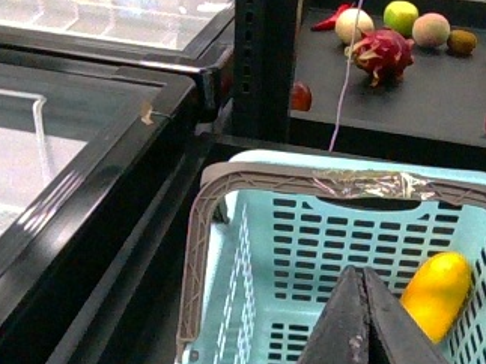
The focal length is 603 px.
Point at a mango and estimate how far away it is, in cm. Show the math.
Location: (436, 294)
Endpoints: (414, 276), (462, 308)
Apparent span = sqrt((462 - 414)**2 + (308 - 276)**2) = 58 px
True span ~ 5.6 cm
Depth = focal length * true span / apparent span = 603 * 5.6 / 58 = 58.2 cm
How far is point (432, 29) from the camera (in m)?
1.373
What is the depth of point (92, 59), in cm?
85.3
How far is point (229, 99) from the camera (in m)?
0.938
